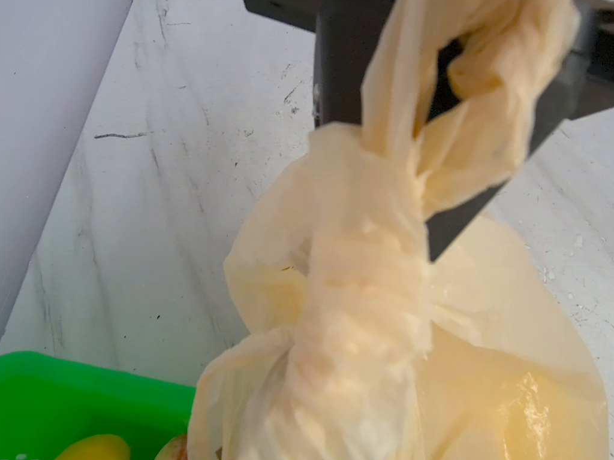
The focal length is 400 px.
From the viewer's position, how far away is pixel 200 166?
435 mm

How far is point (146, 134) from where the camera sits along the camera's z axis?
1.541 feet

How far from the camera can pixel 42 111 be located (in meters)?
0.47

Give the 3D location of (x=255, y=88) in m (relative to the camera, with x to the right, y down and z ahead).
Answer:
(-0.060, -0.154, 0.460)

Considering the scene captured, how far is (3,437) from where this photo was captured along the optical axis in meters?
0.31

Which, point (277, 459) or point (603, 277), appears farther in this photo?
point (603, 277)

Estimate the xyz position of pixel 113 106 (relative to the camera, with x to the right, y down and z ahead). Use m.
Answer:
(-0.242, -0.146, 0.500)

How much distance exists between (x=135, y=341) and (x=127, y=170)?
18.1cm

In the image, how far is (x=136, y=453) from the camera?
0.31 m

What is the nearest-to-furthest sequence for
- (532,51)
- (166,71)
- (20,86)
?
(532,51)
(20,86)
(166,71)

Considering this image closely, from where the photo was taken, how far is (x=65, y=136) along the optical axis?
0.49 metres

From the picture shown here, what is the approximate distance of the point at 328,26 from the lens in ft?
0.25

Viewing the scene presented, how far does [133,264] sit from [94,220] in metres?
0.08

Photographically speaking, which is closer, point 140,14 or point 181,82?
point 181,82

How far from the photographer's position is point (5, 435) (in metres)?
0.31

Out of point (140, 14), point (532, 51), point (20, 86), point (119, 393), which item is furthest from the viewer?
point (140, 14)

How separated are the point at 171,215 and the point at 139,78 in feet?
0.68

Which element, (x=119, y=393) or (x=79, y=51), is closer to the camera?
(x=119, y=393)

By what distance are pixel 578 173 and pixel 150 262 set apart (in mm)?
398

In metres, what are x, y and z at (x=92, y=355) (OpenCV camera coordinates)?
(-0.195, 0.105, 0.380)

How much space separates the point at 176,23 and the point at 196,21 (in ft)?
0.10

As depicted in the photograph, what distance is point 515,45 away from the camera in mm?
60

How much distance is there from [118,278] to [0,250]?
0.14 m
